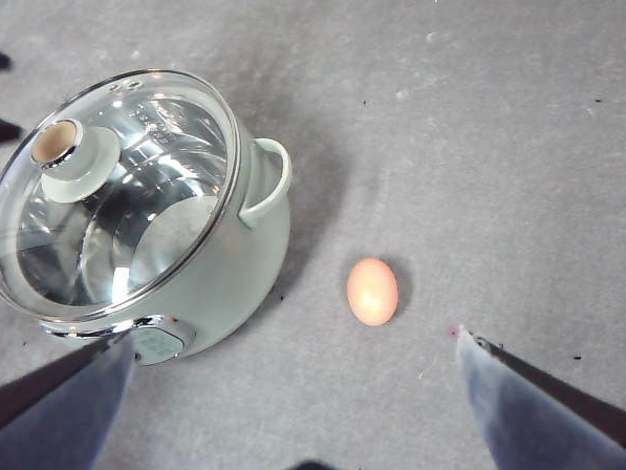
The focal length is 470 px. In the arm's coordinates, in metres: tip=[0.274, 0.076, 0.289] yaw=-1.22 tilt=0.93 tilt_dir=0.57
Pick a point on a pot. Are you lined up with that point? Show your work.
Pot: pixel (137, 220)
Where the gripper would land if lowered vertically: (404, 460)
Gap right in the picture ~ -0.249 m
Gap up in the picture ~ 0.232 m
Picture right, in the arm's axes = (cos(yaw), sin(yaw)) = (cos(-1.22), sin(-1.22)) = (0.344, -0.939)
Picture up, in the arm's axes = (-sin(yaw), cos(yaw)) = (0.939, 0.344)
Move = gap right * picture right + gap up * picture up = -0.249 * (0.344, -0.939) + 0.232 * (0.939, 0.344) = (0.132, 0.314) m
New position = tip + move = (0.274, 0.076) + (0.132, 0.314) = (0.406, 0.390) m
Length of the move = sqrt(0.132**2 + 0.314**2) = 0.341 m
Lined up (within 0.02 m)? 0.341 >= 0.02, so no
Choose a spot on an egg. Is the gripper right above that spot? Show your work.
Egg: pixel (371, 285)
Where the gripper would land if lowered vertically: (404, 460)
Gap right in the picture ~ -0.009 m
Gap up in the picture ~ 0.126 m
Picture right, in the arm's axes = (cos(yaw), sin(yaw)) = (cos(-1.22), sin(-1.22)) = (0.344, -0.939)
Picture up, in the arm's axes = (-sin(yaw), cos(yaw)) = (0.939, 0.344)
Move = gap right * picture right + gap up * picture up = -0.009 * (0.344, -0.939) + 0.126 * (0.939, 0.344) = (0.115, 0.052) m
New position = tip + move = (0.274, 0.076) + (0.115, 0.052) = (0.389, 0.128) m
Length of the move = sqrt(0.115**2 + 0.052**2) = 0.126 m
Lined up (within 0.02 m)? 0.126 >= 0.02, so no
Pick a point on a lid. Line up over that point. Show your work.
Lid: pixel (112, 193)
Where the gripper would land if lowered vertically: (404, 460)
Gap right in the picture ~ -0.259 m
Gap up in the picture ~ 0.246 m
Picture right, in the arm's axes = (cos(yaw), sin(yaw)) = (cos(-1.22), sin(-1.22)) = (0.344, -0.939)
Picture up, in the arm's axes = (-sin(yaw), cos(yaw)) = (0.939, 0.344)
Move = gap right * picture right + gap up * picture up = -0.259 * (0.344, -0.939) + 0.246 * (0.939, 0.344) = (0.142, 0.328) m
New position = tip + move = (0.274, 0.076) + (0.142, 0.328) = (0.416, 0.404) m
Length of the move = sqrt(0.142**2 + 0.328**2) = 0.357 m
Lined up before the move (within 0.02 m)? 0.357 >= 0.02, so no
